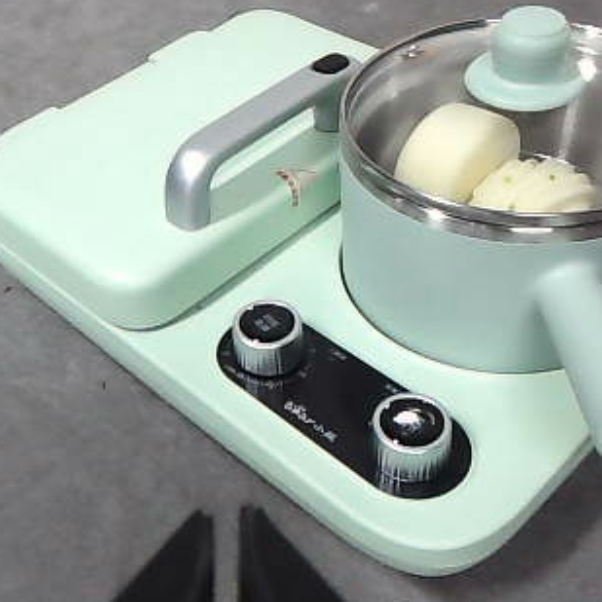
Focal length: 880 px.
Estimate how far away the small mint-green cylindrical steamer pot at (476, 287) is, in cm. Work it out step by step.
Real span ≈ 15.5 cm
Edges: (507, 371), (534, 8)
Span in the image = √((534 − 507)² + (371 − 8)²) = 364 px
Distance = focal length × real span / span in the image = 880 × 15.5 / 364 = 37.5 cm
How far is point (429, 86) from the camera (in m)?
0.421
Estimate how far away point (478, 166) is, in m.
0.407
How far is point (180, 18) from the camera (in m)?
0.783
